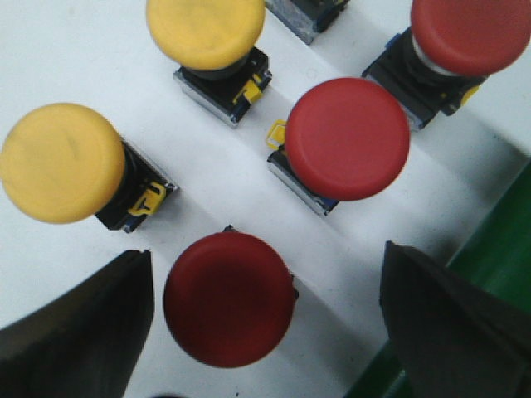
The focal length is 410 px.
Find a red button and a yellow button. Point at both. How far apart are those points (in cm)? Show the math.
Red button: pixel (229, 293), depth ≈ 11.7 cm
Yellow button: pixel (63, 159), depth ≈ 12.6 cm
Difference across the image ≈ 6.5 cm
Depth difference = 12.6 - 11.7 = 0.9 cm
Total distance = sqrt(difference across the image^2 + depth difference^2) = sqrt(6.5^2 + 0.9^2) = 6.6 cm
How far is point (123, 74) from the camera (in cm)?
20.5
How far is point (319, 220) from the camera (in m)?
0.195
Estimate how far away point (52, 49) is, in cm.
20.6
